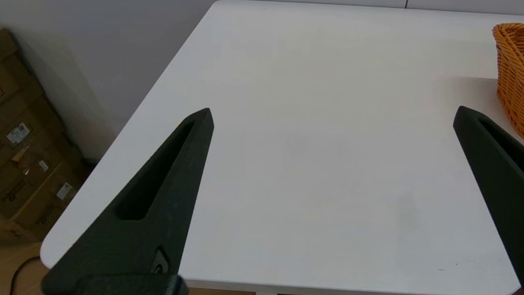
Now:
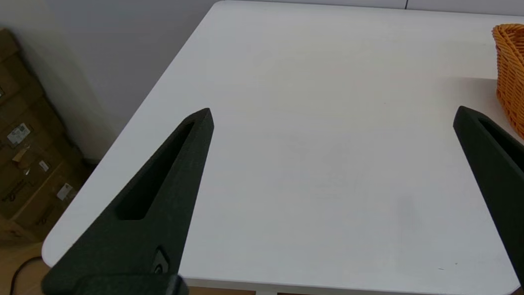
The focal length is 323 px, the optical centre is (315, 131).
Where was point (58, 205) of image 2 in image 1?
[58, 204]
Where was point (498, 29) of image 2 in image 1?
[499, 28]
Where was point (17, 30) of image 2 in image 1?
[16, 29]
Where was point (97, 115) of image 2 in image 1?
[97, 114]
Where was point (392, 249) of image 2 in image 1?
[392, 250]
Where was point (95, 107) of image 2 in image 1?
[95, 106]
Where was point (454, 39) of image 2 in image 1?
[455, 38]
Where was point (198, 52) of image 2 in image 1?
[197, 51]
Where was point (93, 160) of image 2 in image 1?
[93, 160]
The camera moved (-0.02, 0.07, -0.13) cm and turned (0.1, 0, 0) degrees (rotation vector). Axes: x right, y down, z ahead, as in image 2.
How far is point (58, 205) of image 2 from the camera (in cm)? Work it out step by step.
In image 1: (58, 204)
Lens distortion: small
With the camera's turn undone = (58, 204) rotated by (-0.1, 0, 0) degrees = (58, 205)
Disparity in x = 58 - 58 = 0 px, too small to triangulate
Depth by eye ≈ 98.8 cm
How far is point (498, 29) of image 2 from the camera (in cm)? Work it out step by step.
In image 1: (499, 28)
Lens distortion: small
With the camera's turn undone = (499, 28) rotated by (-0.1, 0, 0) degrees = (499, 29)
Disparity in x = 499 - 498 = 1 px, too small to triangulate
Depth by eye ≈ 44.8 cm
